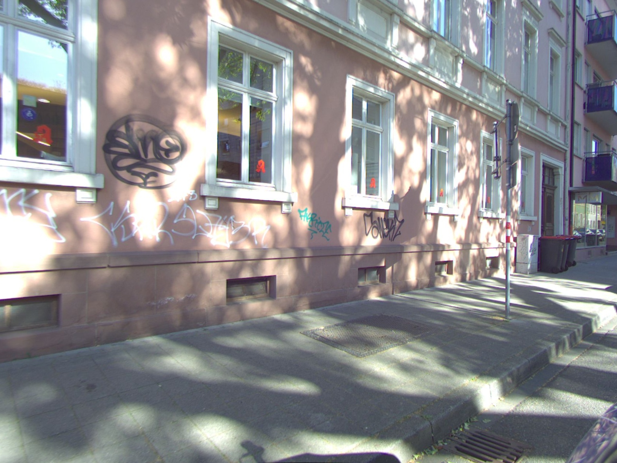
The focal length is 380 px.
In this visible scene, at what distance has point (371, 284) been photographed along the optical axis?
6.67 m

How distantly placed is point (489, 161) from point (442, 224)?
310 centimetres

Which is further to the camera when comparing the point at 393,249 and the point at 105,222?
the point at 393,249

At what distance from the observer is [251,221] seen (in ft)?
16.7

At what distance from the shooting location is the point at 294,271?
5.48 meters

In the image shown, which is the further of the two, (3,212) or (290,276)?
(290,276)

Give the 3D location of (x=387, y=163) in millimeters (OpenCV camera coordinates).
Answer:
(1474, -1216, 7136)

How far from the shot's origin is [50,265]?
3518mm

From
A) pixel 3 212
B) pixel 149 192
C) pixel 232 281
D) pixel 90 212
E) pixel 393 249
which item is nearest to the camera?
pixel 3 212

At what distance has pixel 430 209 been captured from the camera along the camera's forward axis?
312 inches

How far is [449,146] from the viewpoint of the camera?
876 cm

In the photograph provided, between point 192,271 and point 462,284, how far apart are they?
6124 millimetres

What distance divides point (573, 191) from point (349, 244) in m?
12.7

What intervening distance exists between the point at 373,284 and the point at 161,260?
375cm

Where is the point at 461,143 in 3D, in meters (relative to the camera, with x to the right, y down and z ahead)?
(3.56, -1.96, 8.88)

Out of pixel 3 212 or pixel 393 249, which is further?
pixel 393 249

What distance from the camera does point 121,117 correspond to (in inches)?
157

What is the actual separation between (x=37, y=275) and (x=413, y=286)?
239 inches

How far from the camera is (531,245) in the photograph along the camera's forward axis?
35.5 feet

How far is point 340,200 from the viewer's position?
623cm

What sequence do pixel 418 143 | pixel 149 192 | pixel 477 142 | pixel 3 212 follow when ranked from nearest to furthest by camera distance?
pixel 3 212 < pixel 149 192 < pixel 418 143 < pixel 477 142

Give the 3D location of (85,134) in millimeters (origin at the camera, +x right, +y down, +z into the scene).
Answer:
(-2216, -933, 3781)

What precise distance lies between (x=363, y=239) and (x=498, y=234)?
5.55 metres
